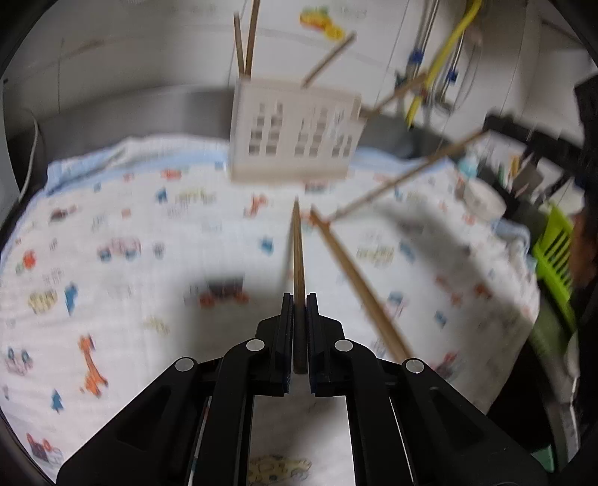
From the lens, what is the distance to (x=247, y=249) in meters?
0.219

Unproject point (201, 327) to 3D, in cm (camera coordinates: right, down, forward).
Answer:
(-7.5, 6.4, 15.3)

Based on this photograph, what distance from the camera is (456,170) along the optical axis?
19.18 inches

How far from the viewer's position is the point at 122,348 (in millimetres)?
118

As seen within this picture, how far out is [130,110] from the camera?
240 millimetres

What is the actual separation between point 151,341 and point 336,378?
5.54 inches

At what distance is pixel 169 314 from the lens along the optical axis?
15.1 cm

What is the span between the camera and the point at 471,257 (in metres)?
0.310

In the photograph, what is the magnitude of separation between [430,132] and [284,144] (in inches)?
20.54

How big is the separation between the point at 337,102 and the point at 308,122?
4.7cm

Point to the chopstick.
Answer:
(298, 262)

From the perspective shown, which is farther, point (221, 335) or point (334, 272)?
point (334, 272)

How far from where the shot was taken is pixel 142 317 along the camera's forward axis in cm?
14.1

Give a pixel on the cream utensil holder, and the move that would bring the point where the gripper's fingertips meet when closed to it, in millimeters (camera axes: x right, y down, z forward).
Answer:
(295, 138), offset (-8, -168, 146)

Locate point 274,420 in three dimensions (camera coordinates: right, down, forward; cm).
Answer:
(-1.8, 11.7, 11.7)

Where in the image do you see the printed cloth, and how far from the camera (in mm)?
[111, 232], 186 mm

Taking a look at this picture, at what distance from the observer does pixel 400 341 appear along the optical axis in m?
0.179

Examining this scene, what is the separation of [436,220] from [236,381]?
406 millimetres

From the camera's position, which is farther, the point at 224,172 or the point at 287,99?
the point at 224,172

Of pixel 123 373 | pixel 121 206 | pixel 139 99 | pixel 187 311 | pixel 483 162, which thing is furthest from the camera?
pixel 483 162
